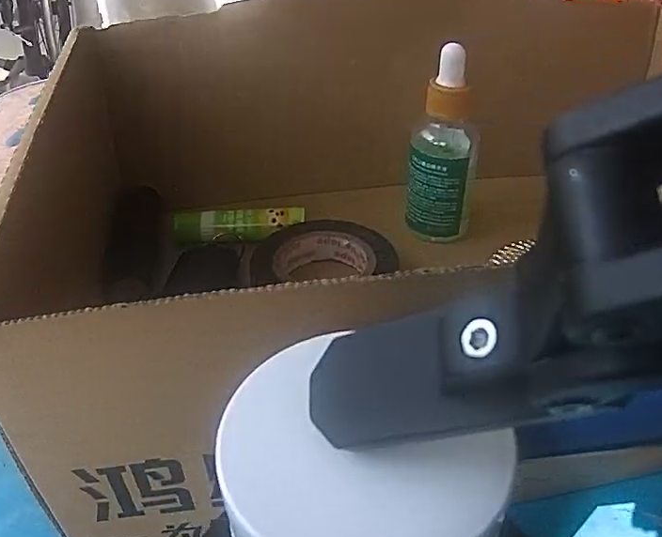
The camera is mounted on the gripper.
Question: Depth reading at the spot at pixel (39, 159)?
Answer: 21.9 centimeters

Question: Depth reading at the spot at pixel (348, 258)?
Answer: 32.9 centimeters

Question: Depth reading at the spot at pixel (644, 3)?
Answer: 34.5 centimeters

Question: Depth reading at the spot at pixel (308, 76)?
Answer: 34.7 centimeters

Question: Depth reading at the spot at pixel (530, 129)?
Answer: 38.5 centimeters

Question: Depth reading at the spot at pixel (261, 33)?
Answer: 33.0 centimeters

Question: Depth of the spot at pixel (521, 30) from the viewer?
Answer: 34.9 centimeters

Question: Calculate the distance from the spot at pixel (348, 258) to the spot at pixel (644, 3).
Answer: 22.0 centimeters

